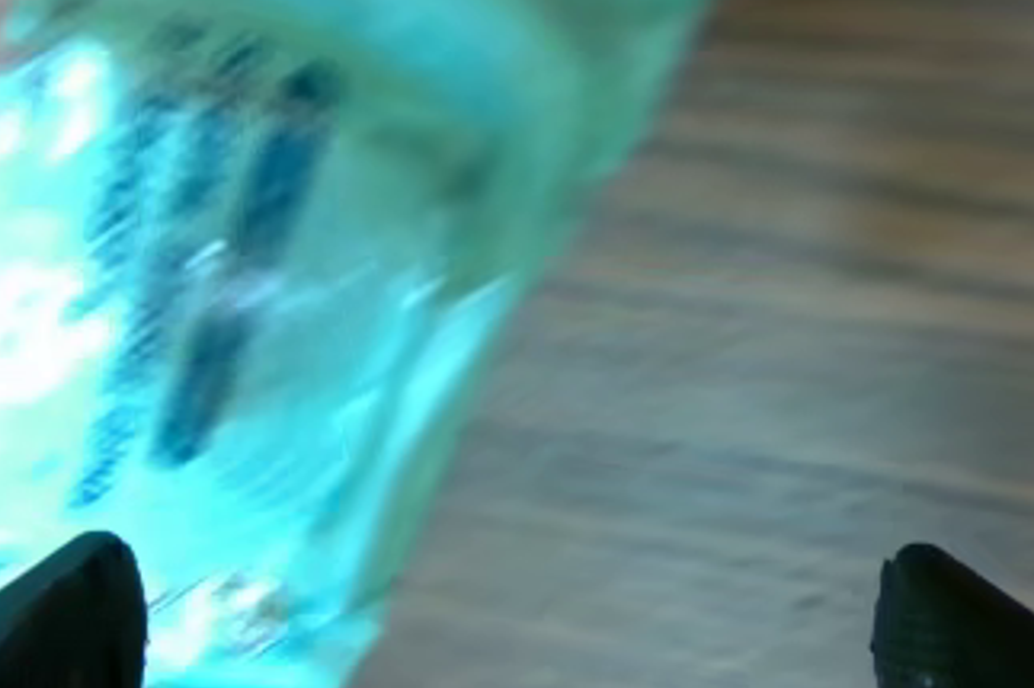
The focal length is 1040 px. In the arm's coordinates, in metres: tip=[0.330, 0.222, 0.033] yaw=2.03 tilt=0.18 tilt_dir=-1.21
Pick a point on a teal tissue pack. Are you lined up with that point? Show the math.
Teal tissue pack: pixel (312, 27)
Where the gripper would land: (590, 368)
Gap right in the picture ~ -0.024 m
Gap up in the picture ~ 0.046 m
Picture right, in the arm's axes = (cos(yaw), sin(yaw)) = (cos(2.03), sin(2.03)) = (-0.443, 0.896)
Picture up, in the arm's axes = (-sin(yaw), cos(yaw)) = (-0.896, -0.443)
Move = gap right * picture right + gap up * picture up = -0.024 * (-0.443, 0.896) + 0.046 * (-0.896, -0.443) = (-0.031, -0.042) m
New position = tip + move = (0.330, 0.222) + (-0.031, -0.042) = (0.299, 0.180) m
Length of the move = sqrt((-0.031)**2 + (-0.042)**2) = 0.052 m
Lined up (within 0.02 m)? 0.052 >= 0.02, so no
